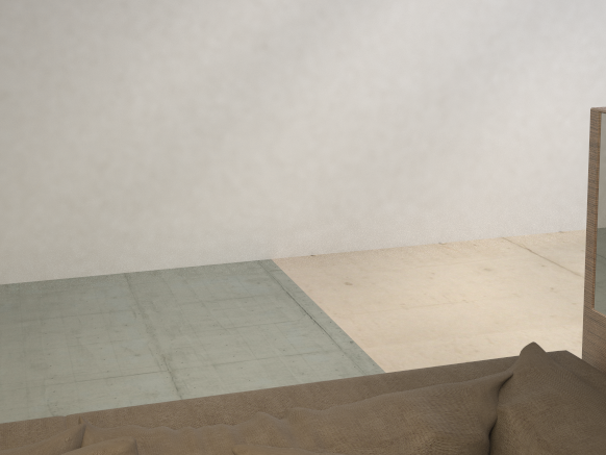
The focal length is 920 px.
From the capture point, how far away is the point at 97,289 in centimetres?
372

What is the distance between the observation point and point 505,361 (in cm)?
148

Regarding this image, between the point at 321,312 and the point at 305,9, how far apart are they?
51.7 inches

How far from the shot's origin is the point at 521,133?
4.38m

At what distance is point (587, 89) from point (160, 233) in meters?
2.14

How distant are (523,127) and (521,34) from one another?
1.43 ft

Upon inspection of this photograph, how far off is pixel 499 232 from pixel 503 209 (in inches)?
4.4

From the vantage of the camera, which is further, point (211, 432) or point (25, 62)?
point (25, 62)

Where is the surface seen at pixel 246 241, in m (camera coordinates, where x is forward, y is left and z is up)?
(4.08, 0.25, -0.06)

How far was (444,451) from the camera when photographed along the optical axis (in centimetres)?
120

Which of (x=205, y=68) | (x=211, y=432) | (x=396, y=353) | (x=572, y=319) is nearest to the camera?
(x=211, y=432)

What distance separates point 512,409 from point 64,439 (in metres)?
0.58

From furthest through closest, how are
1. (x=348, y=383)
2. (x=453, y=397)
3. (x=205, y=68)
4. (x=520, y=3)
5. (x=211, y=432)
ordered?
(x=520, y=3)
(x=205, y=68)
(x=348, y=383)
(x=453, y=397)
(x=211, y=432)

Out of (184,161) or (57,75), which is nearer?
(57,75)

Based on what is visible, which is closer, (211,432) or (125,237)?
(211,432)

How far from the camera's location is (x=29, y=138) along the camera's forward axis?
367 centimetres

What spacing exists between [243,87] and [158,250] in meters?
0.79

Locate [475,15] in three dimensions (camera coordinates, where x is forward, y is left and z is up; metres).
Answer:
(4.16, -0.78, 0.96)

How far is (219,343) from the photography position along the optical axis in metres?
3.20

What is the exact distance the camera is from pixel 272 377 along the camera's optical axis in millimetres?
2938

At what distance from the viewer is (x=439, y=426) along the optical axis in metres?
1.22

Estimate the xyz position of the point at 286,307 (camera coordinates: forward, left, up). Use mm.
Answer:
(3540, 63, -298)

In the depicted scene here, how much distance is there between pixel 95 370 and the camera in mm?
2975
